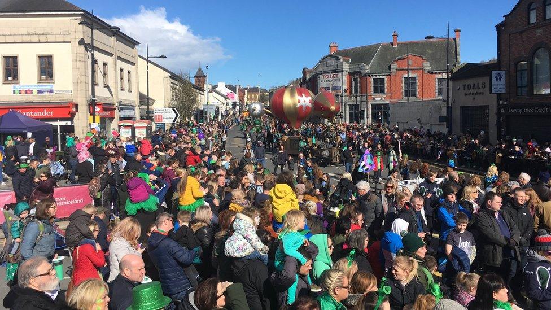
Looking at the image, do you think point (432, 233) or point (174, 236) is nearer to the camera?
point (174, 236)

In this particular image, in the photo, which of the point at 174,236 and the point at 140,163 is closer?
the point at 174,236

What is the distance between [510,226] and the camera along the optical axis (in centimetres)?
655

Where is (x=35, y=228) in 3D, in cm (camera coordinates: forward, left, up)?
(617, 328, -101)

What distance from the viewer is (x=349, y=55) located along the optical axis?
6544 cm

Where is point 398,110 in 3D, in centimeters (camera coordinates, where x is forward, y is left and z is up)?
(4241, -1159, 414)

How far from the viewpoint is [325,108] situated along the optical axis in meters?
24.7

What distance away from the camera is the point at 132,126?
3462 centimetres

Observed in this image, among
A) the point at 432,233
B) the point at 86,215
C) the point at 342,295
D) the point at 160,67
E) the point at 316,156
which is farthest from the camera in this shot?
the point at 160,67

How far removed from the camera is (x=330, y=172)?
70.8 feet

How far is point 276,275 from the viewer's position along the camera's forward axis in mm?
4531

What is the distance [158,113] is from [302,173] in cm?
1904

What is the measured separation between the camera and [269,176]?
9.88 m

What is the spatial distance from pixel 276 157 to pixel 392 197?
11.6 m

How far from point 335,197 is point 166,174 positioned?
4.19m

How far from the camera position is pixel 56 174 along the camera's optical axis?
57.0 feet

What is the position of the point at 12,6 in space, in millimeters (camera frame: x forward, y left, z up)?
(29078, 16925, 9563)

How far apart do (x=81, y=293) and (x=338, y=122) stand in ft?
184

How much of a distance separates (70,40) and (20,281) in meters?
27.4

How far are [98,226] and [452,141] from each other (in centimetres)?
2365

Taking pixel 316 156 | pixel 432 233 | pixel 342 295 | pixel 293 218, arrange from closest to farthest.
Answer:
pixel 342 295 < pixel 293 218 < pixel 432 233 < pixel 316 156

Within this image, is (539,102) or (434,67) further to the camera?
(434,67)

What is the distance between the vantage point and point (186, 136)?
79.3 ft
